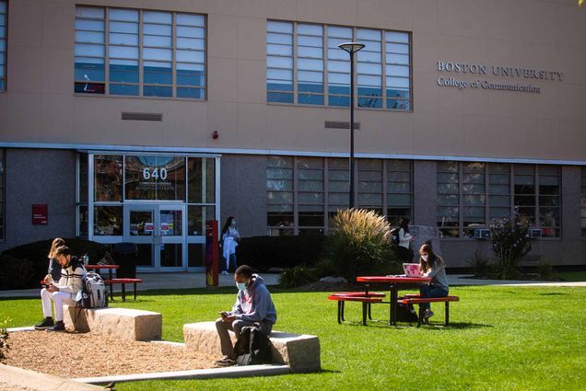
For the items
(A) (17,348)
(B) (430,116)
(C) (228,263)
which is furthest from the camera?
(B) (430,116)

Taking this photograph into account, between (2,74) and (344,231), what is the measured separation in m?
14.2

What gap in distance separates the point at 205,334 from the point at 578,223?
31569 millimetres

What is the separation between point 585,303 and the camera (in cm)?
1853

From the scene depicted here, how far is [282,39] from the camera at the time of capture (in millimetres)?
35406

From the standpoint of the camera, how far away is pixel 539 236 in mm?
39531

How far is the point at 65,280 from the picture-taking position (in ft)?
49.3

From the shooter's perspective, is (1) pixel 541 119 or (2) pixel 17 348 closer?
(2) pixel 17 348

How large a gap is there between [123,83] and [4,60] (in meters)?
4.01

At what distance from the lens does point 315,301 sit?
19.6 m

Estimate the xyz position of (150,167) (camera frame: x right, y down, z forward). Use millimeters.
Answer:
(-4874, -946, 32938)

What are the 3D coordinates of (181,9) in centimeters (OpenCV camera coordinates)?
(-390, -654, 3381)

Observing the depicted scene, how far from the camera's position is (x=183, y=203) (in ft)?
109

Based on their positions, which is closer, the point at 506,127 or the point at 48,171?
the point at 48,171

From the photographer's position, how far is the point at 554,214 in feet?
132

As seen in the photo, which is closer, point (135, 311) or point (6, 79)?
point (135, 311)

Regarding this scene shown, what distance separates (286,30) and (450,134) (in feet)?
25.7

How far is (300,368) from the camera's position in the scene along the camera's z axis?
33.4 ft

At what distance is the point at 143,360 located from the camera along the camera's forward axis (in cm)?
1126

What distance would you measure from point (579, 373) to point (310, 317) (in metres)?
6.66

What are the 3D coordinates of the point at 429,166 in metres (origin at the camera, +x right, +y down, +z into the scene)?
(5.36, -1.12, 37.69)

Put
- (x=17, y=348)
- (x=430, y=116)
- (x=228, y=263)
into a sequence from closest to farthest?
1. (x=17, y=348)
2. (x=228, y=263)
3. (x=430, y=116)

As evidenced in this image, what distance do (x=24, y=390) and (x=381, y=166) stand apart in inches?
1129
